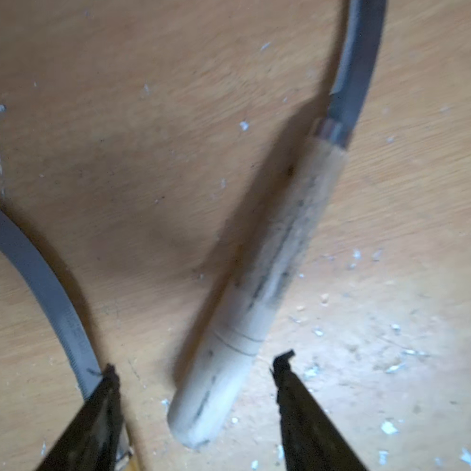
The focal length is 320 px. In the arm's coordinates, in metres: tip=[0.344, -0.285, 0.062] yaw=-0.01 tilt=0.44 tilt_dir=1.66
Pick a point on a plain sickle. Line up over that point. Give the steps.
Plain sickle: at (259, 274)
Spot straight below the gripper: (199, 320)
Offset right in the image ≈ 0.025 m
Offset up in the image ≈ 0.024 m
Image right, in the arm's axes = (cos(yaw), sin(yaw)) = (cos(-0.01), sin(-0.01)) = (1.000, -0.010)
Image up, in the arm's axes = (-sin(yaw), cos(yaw)) = (0.010, 1.000)
Move = offset right · image right + offset up · image up = 0.025 · (1.000, -0.010) + 0.024 · (0.010, 1.000) = (0.025, 0.024) m
Goal = tip + move = (0.344, -0.285) + (0.025, 0.024) = (0.369, -0.261) m
Length of the move = √(0.025² + 0.024²) = 0.035 m
Lined up before the move (within 0.02 m)? 0.035 ≥ 0.02, so no
